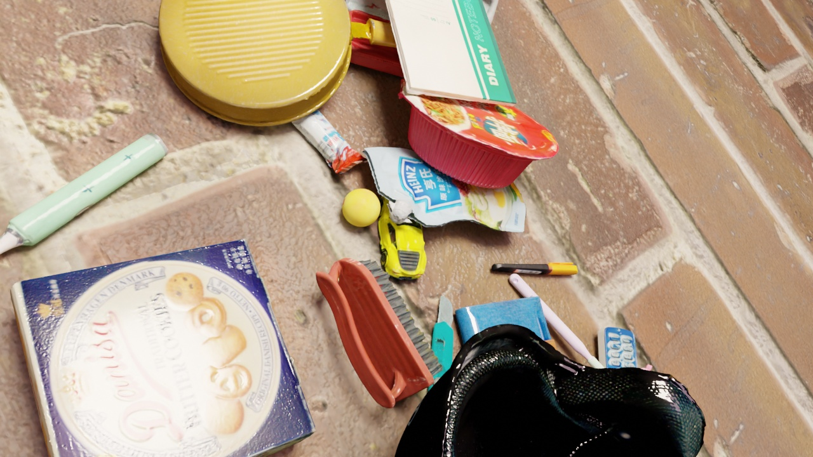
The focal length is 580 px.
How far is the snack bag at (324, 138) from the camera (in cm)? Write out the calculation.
Opposite edges: (305, 116), (352, 167)
Real size across the view ≈ 7.5 cm
Size in the image = √((352 − 305)² + (167 − 116)²) = 69 px
Distance from the camera = focal length × real size / size in the image = 580 × 7.5 / 69 = 63.0 cm
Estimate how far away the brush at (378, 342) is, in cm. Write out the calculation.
Opposite edges: (335, 262), (413, 394)
Real size across the view ≈ 14.6 cm
Size in the image = √((413 − 335)² + (394 − 262)²) = 153 px
Distance from the camera = focal length × real size / size in the image = 580 × 14.6 / 153 = 55.3 cm
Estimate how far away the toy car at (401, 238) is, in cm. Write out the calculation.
Opposite edges: (387, 199), (393, 278)
Real size across the view ≈ 8.5 cm
Size in the image = √((393 − 387)² + (278 − 199)²) = 79 px
Distance from the camera = focal length × real size / size in the image = 580 × 8.5 / 79 = 62.4 cm
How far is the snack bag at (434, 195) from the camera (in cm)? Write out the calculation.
Opposite edges: (374, 182), (524, 203)
Real size across the view ≈ 17.1 cm
Size in the image = √((524 − 374)² + (203 − 182)²) = 151 px
Distance from the camera = focal length × real size / size in the image = 580 × 17.1 / 151 = 65.7 cm
